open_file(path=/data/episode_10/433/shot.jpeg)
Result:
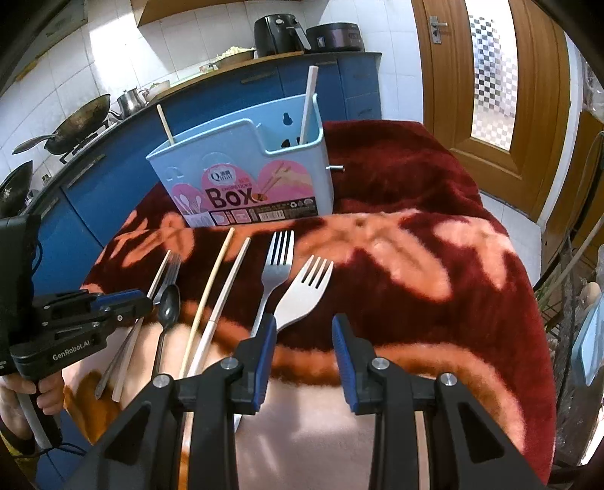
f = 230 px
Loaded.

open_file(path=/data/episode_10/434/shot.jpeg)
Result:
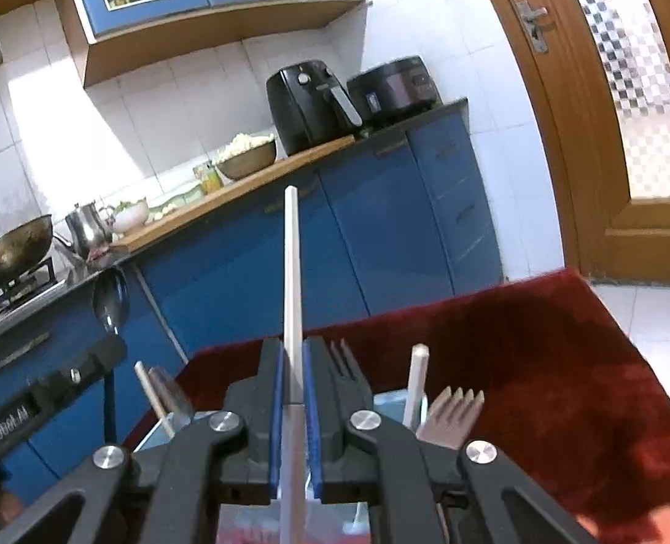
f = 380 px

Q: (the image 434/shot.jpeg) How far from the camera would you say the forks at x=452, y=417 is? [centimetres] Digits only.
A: 16
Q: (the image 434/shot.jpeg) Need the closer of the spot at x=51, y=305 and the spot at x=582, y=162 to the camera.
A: spot at x=51, y=305
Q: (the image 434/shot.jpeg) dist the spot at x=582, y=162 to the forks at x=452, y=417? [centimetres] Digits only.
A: 128
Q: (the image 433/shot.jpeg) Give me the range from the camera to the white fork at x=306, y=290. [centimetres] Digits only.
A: 17
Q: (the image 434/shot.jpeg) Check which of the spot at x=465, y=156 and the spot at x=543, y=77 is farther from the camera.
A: spot at x=465, y=156
